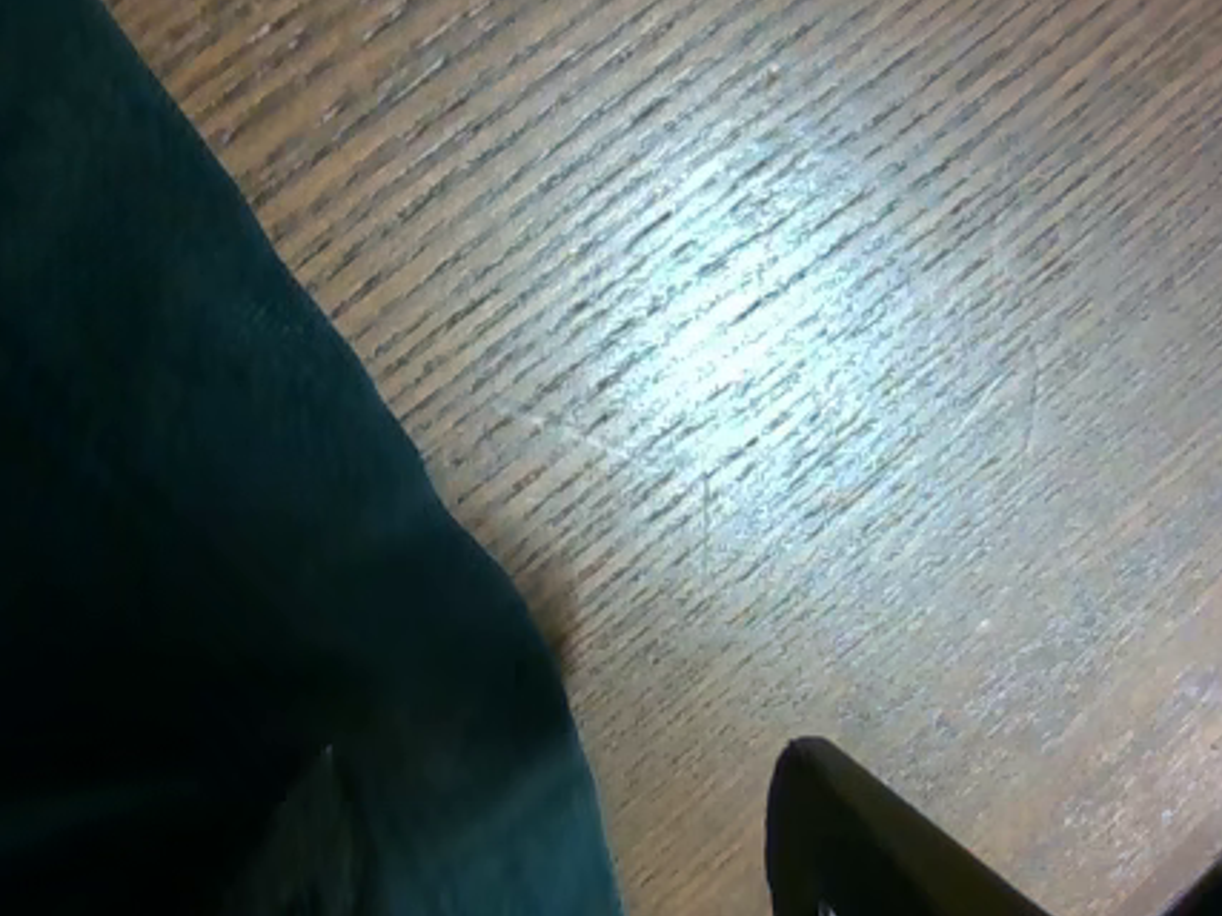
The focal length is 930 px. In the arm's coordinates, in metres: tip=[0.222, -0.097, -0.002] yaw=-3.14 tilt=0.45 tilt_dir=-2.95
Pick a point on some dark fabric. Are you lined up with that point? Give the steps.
Dark fabric: pixel (67, 573)
Spot straight below the gripper: (509, 769)
Offset right in the picture ~ -0.040 m
Offset up in the picture ~ 0.032 m
Picture right, in the arm's axes = (cos(yaw), sin(yaw)) = (cos(-3.14), sin(-3.14)) = (-1.000, -0.002)
Picture up, in the arm's axes = (-sin(yaw), cos(yaw)) = (0.002, -1.000)
Move = offset right * picture right + offset up * picture up = -0.040 * (-1.000, -0.002) + 0.032 * (0.002, -1.000) = (0.040, -0.032) m
Goal = tip + move = (0.222, -0.097) + (0.040, -0.032) = (0.262, -0.129) m
Distance to move = sqrt(0.040**2 + (-0.032)**2) = 0.051 m
Lined up (within 0.02 m)? 0.051 >= 0.02, so no
